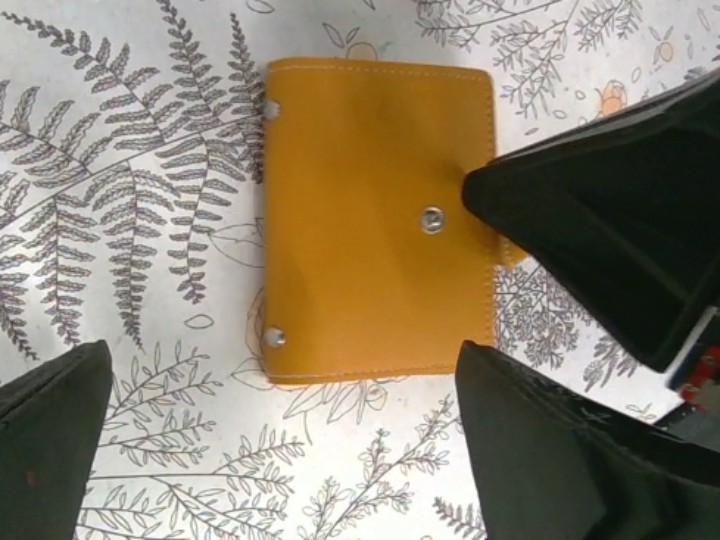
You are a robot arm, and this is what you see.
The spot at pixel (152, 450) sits 19.1 cm from the camera.
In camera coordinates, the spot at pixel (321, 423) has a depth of 22.2 cm.
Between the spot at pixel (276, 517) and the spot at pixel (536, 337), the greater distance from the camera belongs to the spot at pixel (536, 337).
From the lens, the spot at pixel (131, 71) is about 18.6 cm away.
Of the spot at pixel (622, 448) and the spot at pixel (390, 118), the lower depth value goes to the spot at pixel (622, 448).
